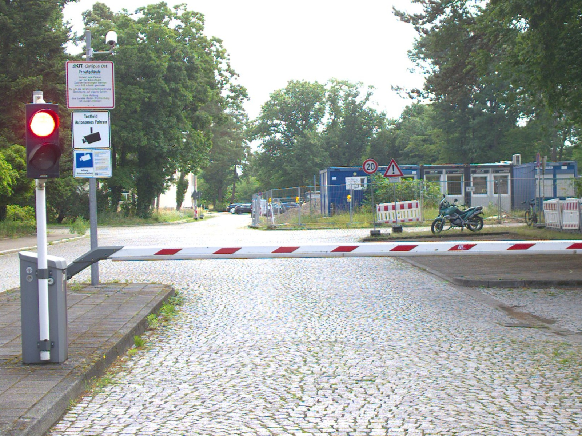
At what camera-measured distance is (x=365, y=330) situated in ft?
46.9

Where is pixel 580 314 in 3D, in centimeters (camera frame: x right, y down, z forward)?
(399, 132, 1725)

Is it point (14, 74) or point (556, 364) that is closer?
point (556, 364)

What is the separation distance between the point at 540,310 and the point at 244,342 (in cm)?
643

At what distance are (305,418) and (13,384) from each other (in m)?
2.23

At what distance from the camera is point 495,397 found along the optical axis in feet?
30.4

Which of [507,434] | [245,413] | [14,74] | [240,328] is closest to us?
[507,434]

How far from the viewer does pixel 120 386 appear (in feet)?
32.4

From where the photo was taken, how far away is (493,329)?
14970mm

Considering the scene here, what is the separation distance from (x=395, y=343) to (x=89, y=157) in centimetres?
800

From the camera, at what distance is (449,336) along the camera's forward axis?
14.0 meters

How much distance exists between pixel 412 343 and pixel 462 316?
4115 millimetres

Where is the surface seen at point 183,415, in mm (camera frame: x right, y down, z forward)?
(-735, 1349, 8555)

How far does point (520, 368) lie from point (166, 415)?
3802 mm

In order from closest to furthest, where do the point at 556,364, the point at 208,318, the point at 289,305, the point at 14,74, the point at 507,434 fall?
the point at 507,434 < the point at 556,364 < the point at 208,318 < the point at 289,305 < the point at 14,74

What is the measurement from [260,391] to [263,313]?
23.5 ft

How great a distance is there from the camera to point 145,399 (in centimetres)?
925

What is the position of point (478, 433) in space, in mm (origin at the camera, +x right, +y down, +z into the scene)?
(1191, 1360, 7939)

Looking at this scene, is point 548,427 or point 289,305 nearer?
point 548,427

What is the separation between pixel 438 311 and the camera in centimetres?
1752

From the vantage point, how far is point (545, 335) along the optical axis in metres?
14.5

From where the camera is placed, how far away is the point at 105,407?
8.84 m
